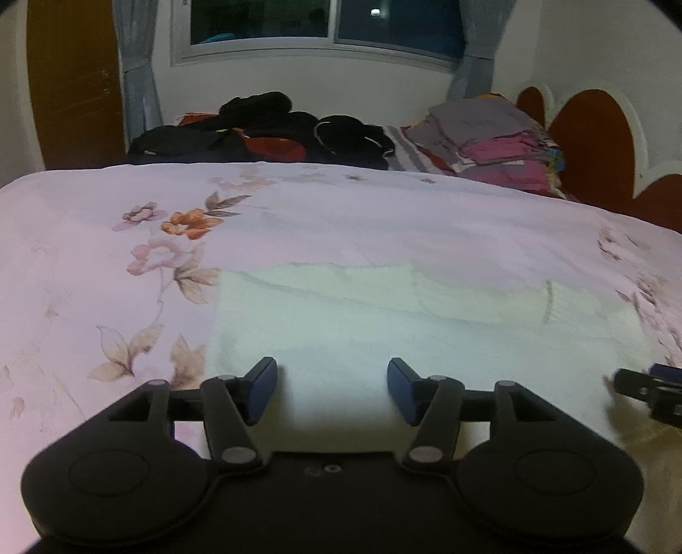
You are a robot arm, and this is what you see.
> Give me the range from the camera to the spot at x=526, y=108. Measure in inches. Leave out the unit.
52.5
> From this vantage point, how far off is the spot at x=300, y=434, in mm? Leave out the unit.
145
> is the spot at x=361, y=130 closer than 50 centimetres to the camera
No
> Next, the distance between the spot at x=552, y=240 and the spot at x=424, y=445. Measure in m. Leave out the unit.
0.368
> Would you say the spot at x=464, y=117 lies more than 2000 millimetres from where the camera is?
No
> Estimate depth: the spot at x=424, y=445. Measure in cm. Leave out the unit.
6.4
